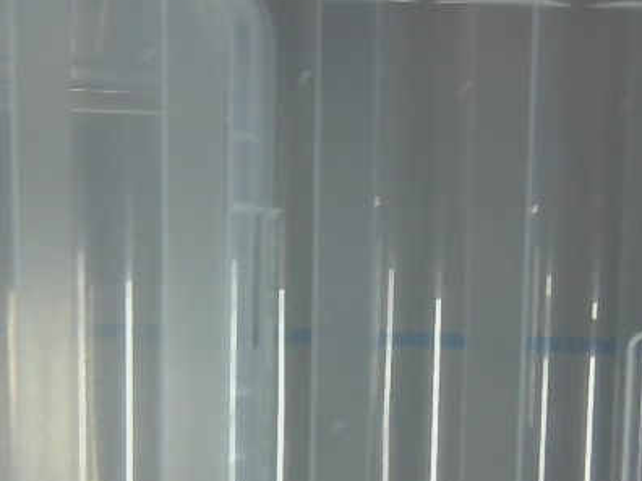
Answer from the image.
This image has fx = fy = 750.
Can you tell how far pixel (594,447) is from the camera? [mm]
477 mm
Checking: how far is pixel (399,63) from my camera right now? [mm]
482 mm
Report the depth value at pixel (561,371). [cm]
47.8 cm
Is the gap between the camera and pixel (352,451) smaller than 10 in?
no
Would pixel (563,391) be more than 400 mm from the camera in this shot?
yes
